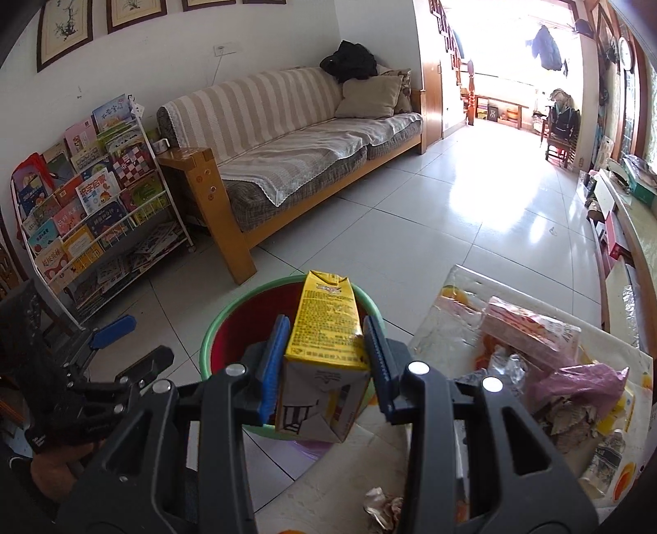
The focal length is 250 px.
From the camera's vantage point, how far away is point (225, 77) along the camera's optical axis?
50.52 inches

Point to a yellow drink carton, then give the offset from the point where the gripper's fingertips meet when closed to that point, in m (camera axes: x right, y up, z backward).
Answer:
[324, 328], offset (-0.002, 0.005, 0.020)

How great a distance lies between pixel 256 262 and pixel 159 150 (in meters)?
0.799

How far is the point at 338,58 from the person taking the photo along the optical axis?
154.4 cm

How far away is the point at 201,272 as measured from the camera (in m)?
1.164

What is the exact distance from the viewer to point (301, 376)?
0.294 ft

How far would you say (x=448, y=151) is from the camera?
203.5 cm

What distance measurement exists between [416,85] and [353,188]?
116.1 centimetres

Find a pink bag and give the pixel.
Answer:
[582, 382]

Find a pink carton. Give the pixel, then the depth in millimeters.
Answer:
(529, 328), 231 millimeters

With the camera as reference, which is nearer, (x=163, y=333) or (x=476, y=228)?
(x=163, y=333)

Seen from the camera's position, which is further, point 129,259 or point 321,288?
point 129,259

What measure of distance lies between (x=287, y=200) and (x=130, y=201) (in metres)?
0.810

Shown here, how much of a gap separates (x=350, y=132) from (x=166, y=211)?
1242mm

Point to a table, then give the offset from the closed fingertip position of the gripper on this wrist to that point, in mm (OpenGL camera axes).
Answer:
(444, 324), offset (161, -56, -186)

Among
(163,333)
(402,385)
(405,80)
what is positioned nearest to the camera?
(402,385)

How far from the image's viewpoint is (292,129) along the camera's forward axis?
1.544m

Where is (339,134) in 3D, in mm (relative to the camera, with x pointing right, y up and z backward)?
(70, 675, -1280)

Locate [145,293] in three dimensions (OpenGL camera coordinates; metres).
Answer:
(-0.982, -0.198, -1.100)

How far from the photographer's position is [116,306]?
3.451ft

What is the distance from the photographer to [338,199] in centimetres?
150.6
